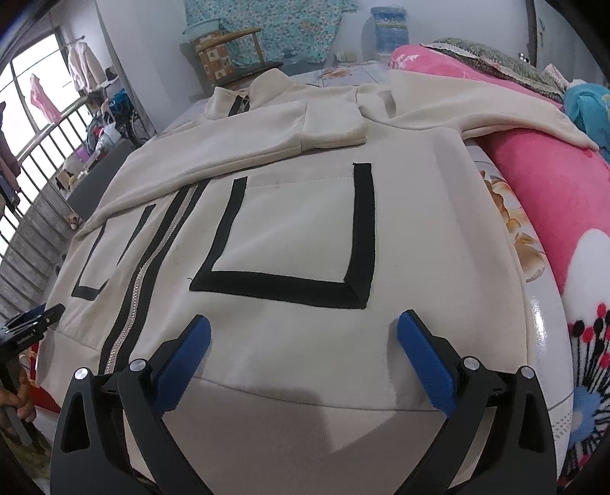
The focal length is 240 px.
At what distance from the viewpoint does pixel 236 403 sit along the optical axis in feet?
0.322

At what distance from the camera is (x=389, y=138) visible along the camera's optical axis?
0.191 m

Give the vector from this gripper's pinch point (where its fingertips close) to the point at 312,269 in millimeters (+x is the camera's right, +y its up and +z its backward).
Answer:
(4, 26, -7)

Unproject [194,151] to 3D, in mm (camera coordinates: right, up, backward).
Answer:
(-147, 137, -275)

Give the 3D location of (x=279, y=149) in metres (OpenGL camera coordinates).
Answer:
(-0.022, 0.098, -0.209)

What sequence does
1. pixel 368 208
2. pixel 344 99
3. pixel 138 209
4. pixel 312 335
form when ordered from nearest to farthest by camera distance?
1. pixel 312 335
2. pixel 368 208
3. pixel 138 209
4. pixel 344 99

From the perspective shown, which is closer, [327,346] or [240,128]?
[327,346]

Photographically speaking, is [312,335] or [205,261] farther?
[205,261]

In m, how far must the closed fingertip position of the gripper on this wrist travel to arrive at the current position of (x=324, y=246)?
0.044

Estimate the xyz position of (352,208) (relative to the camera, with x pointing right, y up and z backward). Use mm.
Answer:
(34, 30, -156)

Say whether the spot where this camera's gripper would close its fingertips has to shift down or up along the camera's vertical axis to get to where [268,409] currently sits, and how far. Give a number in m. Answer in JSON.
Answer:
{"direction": "down", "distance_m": 0.040}

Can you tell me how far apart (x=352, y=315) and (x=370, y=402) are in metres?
0.046

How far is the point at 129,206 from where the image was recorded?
0.241m

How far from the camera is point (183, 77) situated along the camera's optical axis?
1276 mm

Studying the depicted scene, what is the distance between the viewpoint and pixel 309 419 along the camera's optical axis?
8.8 cm

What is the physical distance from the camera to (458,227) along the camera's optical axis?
0.403 ft

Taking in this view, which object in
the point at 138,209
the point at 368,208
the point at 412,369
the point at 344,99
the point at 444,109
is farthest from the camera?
the point at 344,99

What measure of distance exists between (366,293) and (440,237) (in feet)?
0.193

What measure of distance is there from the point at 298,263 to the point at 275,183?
3.34 inches

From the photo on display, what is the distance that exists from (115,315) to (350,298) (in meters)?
0.183

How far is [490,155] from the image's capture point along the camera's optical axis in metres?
0.170

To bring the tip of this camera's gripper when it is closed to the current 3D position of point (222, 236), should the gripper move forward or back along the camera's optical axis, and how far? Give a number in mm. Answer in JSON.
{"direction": "forward", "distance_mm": 41}

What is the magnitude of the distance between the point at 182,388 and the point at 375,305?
9.9 cm

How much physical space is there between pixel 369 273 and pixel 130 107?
87.19 inches

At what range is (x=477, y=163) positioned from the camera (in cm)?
15.0

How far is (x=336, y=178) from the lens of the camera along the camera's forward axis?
178 mm
